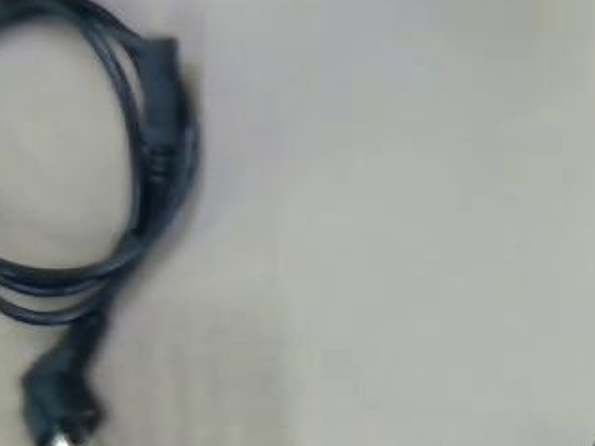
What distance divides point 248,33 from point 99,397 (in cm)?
18.0

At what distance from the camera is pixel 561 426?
271 mm

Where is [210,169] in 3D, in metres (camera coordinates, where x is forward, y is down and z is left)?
(0.299, -0.024, 0.038)

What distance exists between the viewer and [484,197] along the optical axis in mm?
277

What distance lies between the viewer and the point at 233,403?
11.77 inches

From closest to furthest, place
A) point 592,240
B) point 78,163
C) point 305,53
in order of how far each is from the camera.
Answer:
point 592,240
point 305,53
point 78,163

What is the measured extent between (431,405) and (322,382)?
0.159 feet

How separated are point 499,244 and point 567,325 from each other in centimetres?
4.5

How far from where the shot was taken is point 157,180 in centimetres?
28.6

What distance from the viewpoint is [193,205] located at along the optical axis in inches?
11.86

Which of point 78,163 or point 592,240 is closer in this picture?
point 592,240

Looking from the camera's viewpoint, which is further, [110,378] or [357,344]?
[110,378]

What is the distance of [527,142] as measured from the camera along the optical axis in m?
0.273

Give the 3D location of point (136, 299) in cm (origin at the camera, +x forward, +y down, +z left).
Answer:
(30.7, 3.3, 7.4)

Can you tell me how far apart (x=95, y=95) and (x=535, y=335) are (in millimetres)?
225

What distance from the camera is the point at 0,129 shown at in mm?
321

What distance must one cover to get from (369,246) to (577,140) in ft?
0.323

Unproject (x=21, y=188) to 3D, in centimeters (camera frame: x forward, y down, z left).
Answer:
(31.9, -2.0, 13.5)

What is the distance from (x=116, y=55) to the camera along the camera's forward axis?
28.4 cm

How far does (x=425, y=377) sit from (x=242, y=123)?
0.441 feet

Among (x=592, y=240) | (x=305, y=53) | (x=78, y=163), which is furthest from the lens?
(x=78, y=163)

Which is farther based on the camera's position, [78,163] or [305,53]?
[78,163]

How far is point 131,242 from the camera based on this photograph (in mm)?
287
